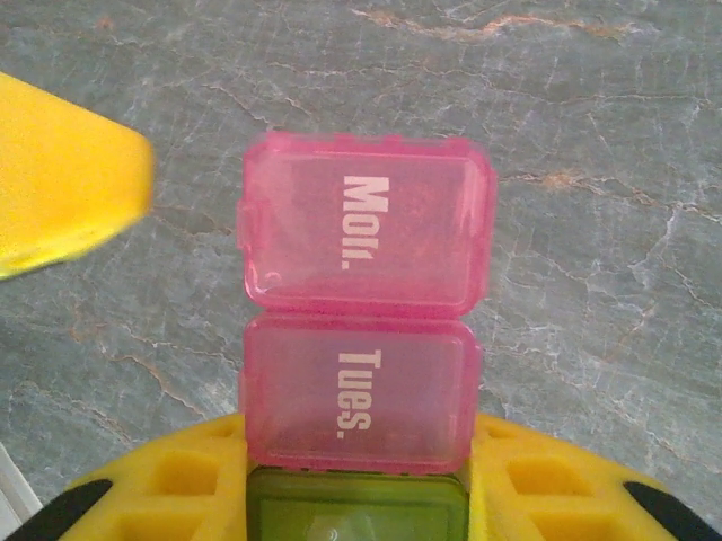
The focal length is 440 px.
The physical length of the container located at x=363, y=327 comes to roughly 4.0 cm.
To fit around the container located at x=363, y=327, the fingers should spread 2.6 cm.
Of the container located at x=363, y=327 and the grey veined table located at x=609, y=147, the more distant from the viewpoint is the grey veined table.
